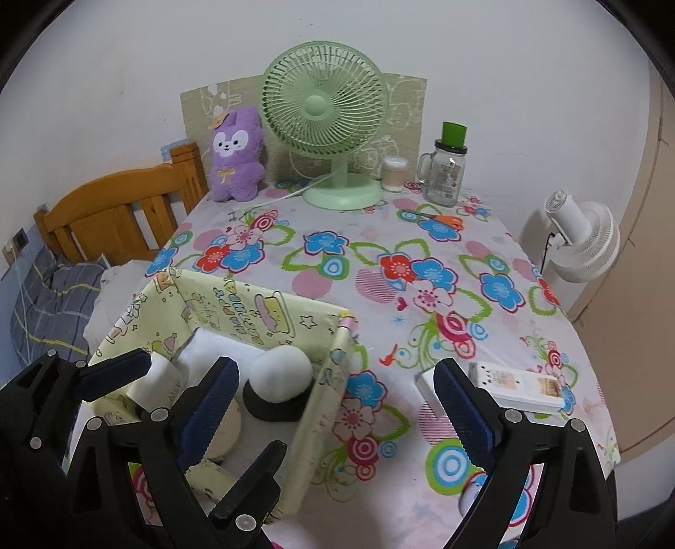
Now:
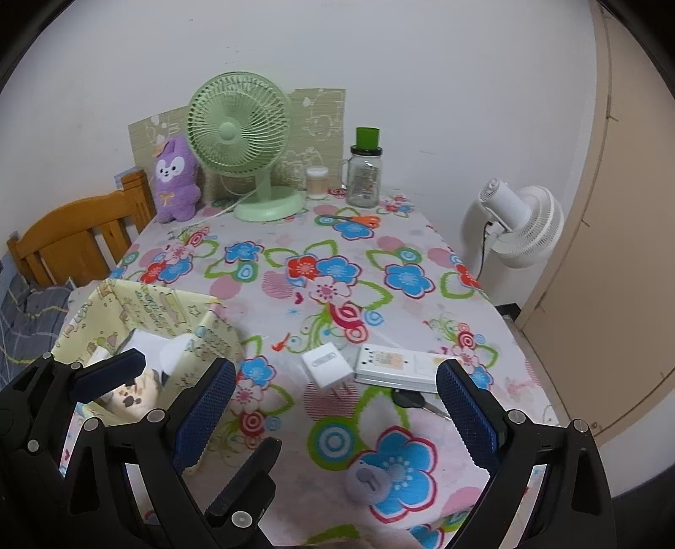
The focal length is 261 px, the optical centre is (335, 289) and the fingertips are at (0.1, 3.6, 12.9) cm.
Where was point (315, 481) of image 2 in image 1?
[431, 507]
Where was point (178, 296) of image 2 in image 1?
[285, 302]
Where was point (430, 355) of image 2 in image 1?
[532, 374]
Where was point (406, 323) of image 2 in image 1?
[506, 338]
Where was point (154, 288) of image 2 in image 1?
[245, 287]
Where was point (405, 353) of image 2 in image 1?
[514, 372]
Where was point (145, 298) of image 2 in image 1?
[228, 298]
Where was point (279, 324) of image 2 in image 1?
[384, 333]
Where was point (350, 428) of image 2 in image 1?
[466, 451]
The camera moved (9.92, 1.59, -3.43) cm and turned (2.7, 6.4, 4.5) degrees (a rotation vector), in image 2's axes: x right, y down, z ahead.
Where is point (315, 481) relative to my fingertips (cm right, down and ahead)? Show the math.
In image 1: (431, 507)
Lens distortion: too large to triangulate
Depth ≈ 18.8 cm
Right of the camera ≈ -1.8 cm
Down from the camera ≈ 17.4 cm
From the fingertips = (right, down, depth) - fingertips = (-1.8, 17.4, 18.8) - (0.1, 3.6, 12.9) = (-1.9, 13.8, 5.9) cm
Would closing now pinch that exact spot? no
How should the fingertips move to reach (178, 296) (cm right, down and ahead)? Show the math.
In image 1: (285, 302)
Lens distortion: too large to triangulate
Depth ≈ 22.7 cm
Right of the camera ≈ -15.8 cm
Down from the camera ≈ 0.7 cm
From the fingertips = (right, down, depth) - fingertips = (-15.8, 0.7, 22.7) - (0.1, 3.6, 12.9) = (-15.9, -2.9, 9.8) cm
Would closing now pinch that exact spot? no
